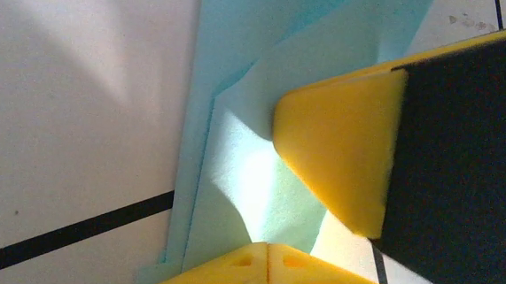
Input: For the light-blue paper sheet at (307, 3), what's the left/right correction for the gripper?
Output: 0.5 in right
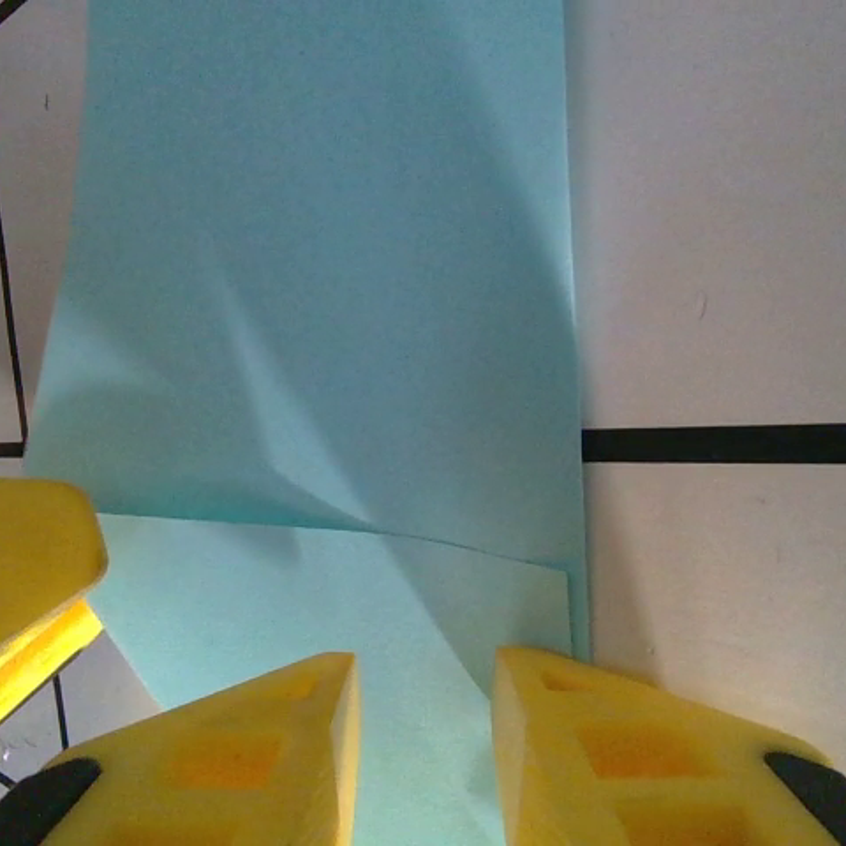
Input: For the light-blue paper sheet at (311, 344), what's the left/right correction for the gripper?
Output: 0.7 in left
